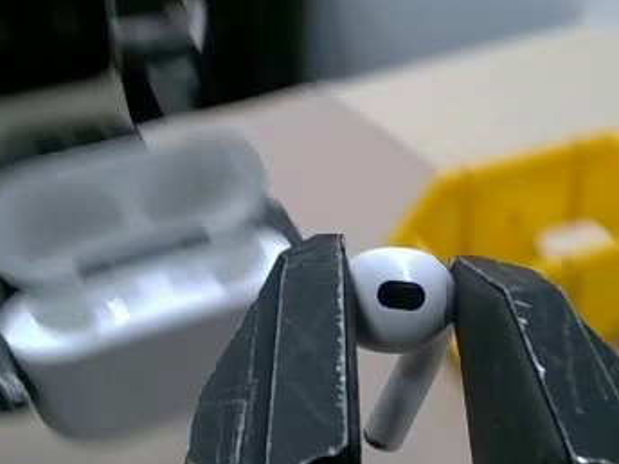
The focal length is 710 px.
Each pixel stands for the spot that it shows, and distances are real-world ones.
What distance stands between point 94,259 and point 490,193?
0.315 m

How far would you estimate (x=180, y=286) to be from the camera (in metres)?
0.126

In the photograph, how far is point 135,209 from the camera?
0.467 ft

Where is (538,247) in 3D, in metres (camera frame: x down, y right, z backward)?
(0.009, 0.142, -0.432)

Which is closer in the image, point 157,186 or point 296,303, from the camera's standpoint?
point 296,303

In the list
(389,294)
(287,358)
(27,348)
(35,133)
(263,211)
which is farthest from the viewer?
(35,133)

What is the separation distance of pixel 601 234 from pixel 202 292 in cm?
35.8

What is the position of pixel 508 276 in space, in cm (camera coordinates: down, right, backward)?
(0.5, 2.4, -8.5)

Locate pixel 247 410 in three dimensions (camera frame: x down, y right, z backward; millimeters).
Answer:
(16, -5, -63)

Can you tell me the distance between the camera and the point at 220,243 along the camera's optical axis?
0.136m

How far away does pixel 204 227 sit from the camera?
0.139m

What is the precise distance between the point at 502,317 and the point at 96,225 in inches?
3.53

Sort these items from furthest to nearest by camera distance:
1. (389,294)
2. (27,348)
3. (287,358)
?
(27,348), (389,294), (287,358)

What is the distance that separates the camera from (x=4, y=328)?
12.8cm

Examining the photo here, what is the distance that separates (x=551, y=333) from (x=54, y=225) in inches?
3.91

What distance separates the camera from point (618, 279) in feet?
1.116

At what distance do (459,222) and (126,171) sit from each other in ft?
0.959

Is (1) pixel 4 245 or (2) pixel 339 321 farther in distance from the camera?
(1) pixel 4 245

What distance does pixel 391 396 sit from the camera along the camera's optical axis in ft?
0.365

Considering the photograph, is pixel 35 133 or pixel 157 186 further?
pixel 35 133

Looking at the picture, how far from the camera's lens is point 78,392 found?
0.124 meters

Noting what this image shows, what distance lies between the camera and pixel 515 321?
7.3 cm

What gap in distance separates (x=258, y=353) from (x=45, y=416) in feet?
0.254
